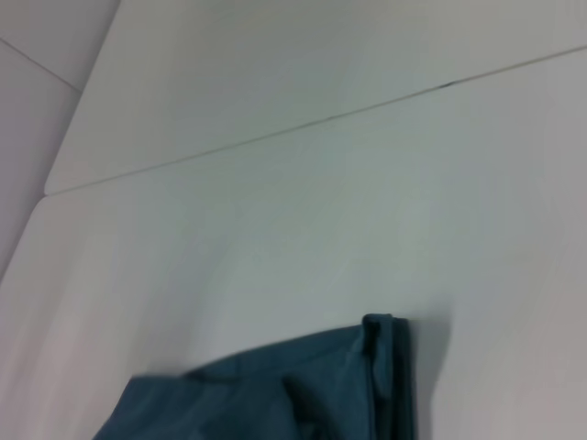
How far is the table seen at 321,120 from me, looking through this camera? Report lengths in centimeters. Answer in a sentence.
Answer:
It's 51.1 centimeters away.
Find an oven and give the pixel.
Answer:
No oven in view, so I can't say.
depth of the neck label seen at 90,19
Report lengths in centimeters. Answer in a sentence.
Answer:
I'd need a view that shows the neck label, and this one doesn't.
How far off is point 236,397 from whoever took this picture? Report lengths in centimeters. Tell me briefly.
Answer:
Approximately 41.1 centimeters.
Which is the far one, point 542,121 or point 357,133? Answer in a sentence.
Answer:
Point 357,133 is deeper.
